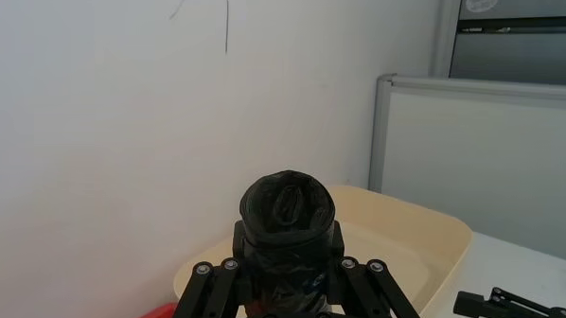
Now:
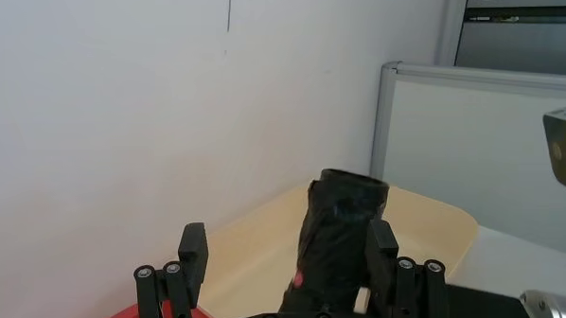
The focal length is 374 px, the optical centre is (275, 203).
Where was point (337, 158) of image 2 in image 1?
[335, 168]
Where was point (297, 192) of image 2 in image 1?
hidden
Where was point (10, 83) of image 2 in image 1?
[23, 110]
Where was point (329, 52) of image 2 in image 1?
[325, 68]
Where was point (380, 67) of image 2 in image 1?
[376, 79]
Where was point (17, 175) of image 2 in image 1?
[29, 195]
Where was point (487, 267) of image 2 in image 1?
[485, 274]
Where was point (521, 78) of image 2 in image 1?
[513, 88]
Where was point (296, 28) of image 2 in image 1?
[292, 47]
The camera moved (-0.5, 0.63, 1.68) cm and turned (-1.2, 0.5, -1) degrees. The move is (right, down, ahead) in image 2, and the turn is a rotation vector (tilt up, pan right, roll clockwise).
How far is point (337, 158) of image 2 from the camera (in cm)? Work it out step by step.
Match in image 1: (335, 168)
Lens distortion: small
Without the rotation = (335, 168) rotated by (1.2, -0.5, 1) degrees = (332, 161)
Disparity in x = 332 - 337 = -5 px, too small to triangulate
Depth by eye ≈ 72.5 cm
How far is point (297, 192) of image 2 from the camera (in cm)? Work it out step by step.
Match in image 1: hidden, so can't triangulate
Depth by eye ≈ 62.1 cm
